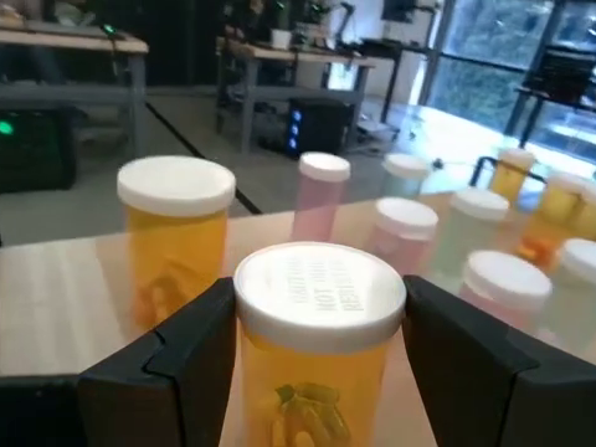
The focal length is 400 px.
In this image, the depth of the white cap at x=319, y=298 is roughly 0.10 m.
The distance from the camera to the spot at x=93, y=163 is 2.62 m.
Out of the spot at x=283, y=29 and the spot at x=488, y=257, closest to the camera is the spot at x=488, y=257.
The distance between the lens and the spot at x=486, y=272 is 0.14 m.
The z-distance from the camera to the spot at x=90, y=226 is 1.97 m.
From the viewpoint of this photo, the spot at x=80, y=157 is 2.65 m away.
